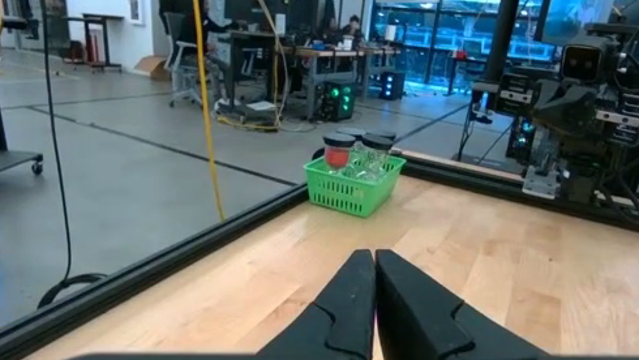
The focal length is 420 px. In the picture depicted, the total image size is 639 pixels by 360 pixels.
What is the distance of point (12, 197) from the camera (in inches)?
94.77

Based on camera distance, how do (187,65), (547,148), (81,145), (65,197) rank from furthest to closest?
(187,65) → (81,145) → (65,197) → (547,148)

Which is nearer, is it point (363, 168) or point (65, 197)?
point (363, 168)

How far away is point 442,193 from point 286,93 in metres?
3.813

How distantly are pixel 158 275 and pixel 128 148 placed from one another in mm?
3315

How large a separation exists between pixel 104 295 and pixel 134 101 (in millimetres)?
4928

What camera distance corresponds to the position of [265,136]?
393.0cm

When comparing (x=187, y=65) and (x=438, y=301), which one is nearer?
(x=438, y=301)

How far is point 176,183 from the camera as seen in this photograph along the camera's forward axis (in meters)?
2.816

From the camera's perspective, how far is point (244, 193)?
2.655 metres

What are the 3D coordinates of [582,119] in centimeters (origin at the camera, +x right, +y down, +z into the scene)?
(31.9, -7.3, 50.2)

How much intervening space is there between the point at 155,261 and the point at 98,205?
2.275m

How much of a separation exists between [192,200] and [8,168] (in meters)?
1.262

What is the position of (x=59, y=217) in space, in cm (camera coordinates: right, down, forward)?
(-136.7, 19.6, 223.9)

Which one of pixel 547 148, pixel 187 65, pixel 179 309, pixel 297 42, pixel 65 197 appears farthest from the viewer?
pixel 187 65

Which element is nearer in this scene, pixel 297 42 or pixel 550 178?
pixel 550 178

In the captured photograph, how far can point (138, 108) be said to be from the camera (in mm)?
4504

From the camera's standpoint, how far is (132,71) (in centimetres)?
582.8

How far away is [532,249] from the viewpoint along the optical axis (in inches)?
21.06

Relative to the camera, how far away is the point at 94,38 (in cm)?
565.2

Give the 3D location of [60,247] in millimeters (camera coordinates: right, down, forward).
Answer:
(-1198, 312, 1967)

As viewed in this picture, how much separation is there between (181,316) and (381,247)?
0.246 metres

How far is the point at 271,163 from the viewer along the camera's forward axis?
3.199m
